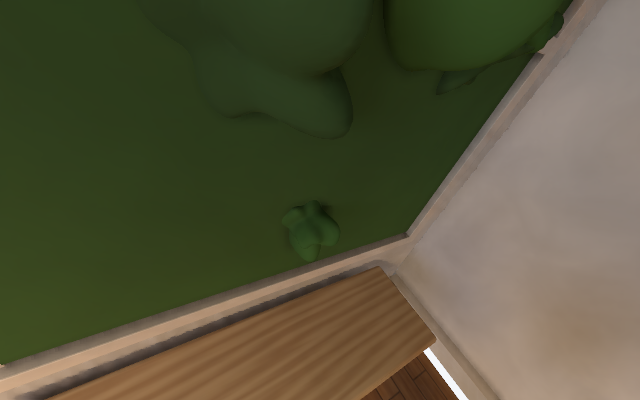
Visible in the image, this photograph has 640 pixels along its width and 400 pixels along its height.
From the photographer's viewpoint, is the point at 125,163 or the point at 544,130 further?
the point at 544,130

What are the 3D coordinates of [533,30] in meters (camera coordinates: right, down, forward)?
(0.371, -0.294, 0.481)

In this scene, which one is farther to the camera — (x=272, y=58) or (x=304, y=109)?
(x=304, y=109)

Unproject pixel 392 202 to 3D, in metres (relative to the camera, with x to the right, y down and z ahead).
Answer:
(0.288, 0.010, 1.103)

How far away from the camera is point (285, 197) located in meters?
0.736

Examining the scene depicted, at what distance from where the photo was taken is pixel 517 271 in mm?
1489

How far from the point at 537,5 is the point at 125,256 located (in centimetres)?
89.1

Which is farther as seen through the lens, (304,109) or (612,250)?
(612,250)

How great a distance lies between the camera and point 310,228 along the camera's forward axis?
772 millimetres

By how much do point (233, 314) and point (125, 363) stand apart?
396 millimetres

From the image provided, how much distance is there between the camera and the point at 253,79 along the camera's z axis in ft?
1.423

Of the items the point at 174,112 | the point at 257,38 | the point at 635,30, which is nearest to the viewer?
the point at 257,38

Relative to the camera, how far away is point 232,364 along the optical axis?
101.3cm

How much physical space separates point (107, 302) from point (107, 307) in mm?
21

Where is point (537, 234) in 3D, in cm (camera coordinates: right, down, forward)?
(109.2, 17.3, 139.2)

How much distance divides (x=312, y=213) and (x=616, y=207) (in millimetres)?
1304

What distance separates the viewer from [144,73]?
0.391 meters

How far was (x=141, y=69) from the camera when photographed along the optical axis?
0.386 meters

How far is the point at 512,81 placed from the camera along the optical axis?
37.46 inches

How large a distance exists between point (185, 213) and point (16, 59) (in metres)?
0.343

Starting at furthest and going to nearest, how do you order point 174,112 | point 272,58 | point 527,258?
1. point 527,258
2. point 174,112
3. point 272,58

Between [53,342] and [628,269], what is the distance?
197.2cm

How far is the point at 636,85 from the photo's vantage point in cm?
106.4
